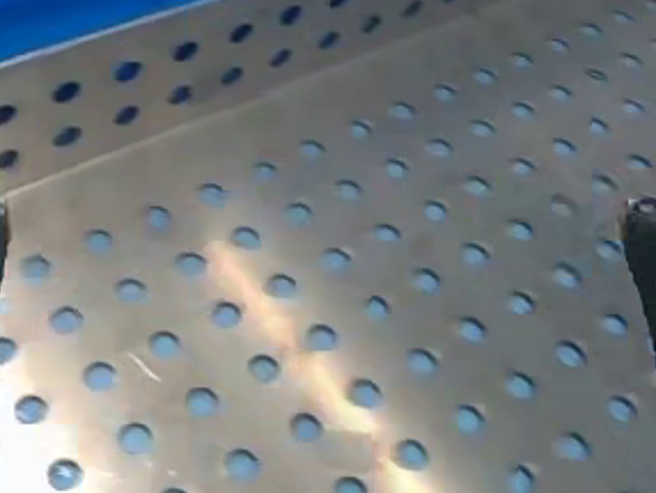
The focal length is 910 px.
Could you check if point (377, 434) is closer to the camera than 0.5 metres?
yep
Could you check if point (51, 193) is closer to the camera than 0.1 metres?
nope
Could you check if point (459, 349) is closer to the camera than 0.3 metres?
yep
Could you check if point (115, 202) is closer to the camera than 0.4 metres?
yep
Could you check if point (53, 464) is closer to the camera than 0.31 metres?
yep
Could you check if point (102, 439) is closer to the camera than 0.1 metres?
nope
How far into the scene is point (574, 8), counting from the camera? No need to be exact.
About 0.31 metres.
